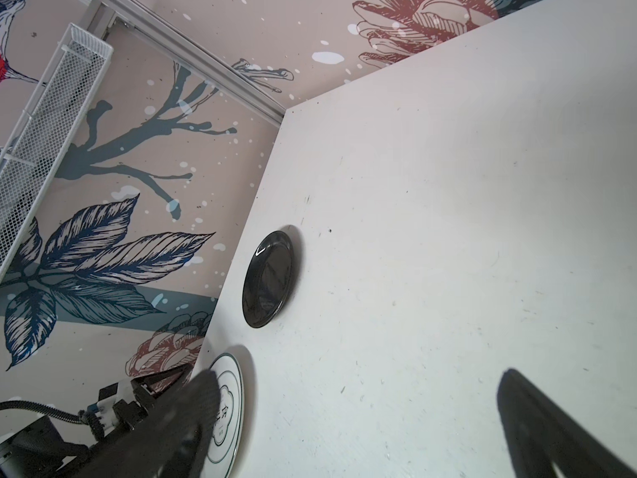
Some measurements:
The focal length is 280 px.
For alignment with the black plate @ (269, 276), what lateral step should the arm take? Roughly is fine.
Answer:
0.15 m left
How much reach is still needed along the approach axis to get level with the black plate @ (269, 276)? Roughly is fine.
Answer:
0.33 m
